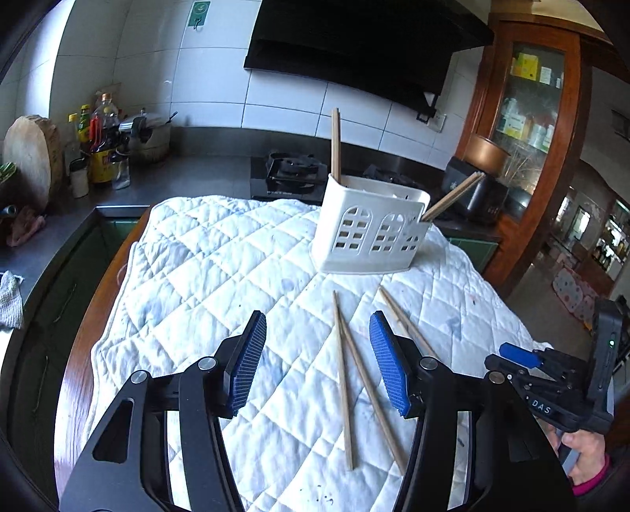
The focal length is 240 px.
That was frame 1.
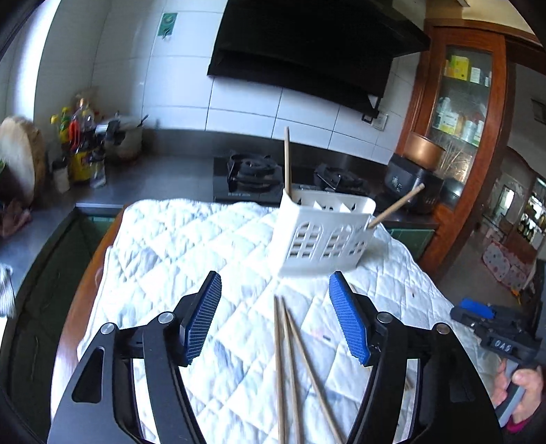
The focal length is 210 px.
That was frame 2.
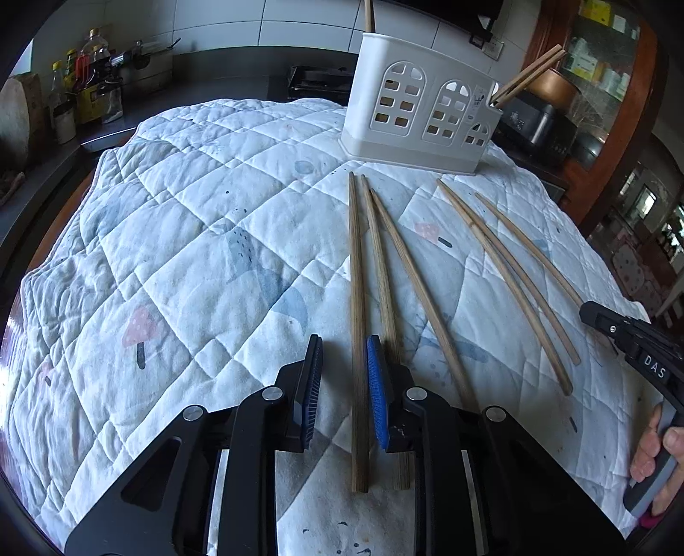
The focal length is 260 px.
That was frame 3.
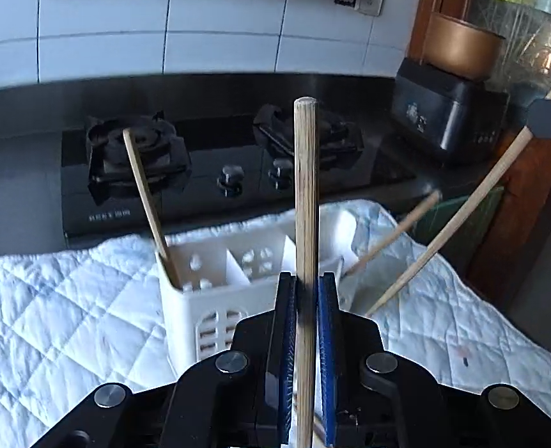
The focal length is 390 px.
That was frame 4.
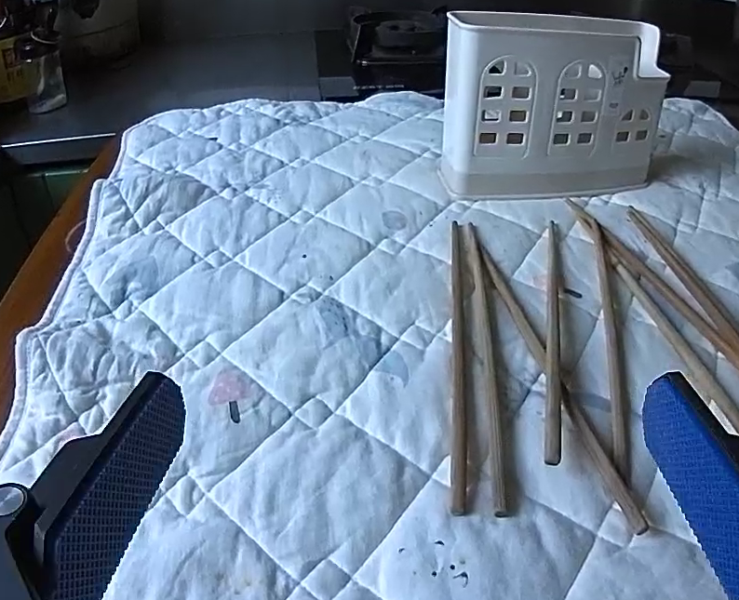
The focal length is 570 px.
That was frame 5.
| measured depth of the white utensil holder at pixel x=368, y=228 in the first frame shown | 0.354 m. |
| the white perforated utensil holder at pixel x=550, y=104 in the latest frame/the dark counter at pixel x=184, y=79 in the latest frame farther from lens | The dark counter. |
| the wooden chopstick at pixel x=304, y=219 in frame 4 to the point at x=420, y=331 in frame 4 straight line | 0.404 m. |
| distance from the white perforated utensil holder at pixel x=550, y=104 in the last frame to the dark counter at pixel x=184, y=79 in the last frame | 0.608 m. |
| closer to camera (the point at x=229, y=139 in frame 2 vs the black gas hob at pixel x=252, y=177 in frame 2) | The black gas hob at pixel x=252, y=177 in frame 2. |
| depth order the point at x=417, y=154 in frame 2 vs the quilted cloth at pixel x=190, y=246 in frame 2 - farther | The point at x=417, y=154 in frame 2. |
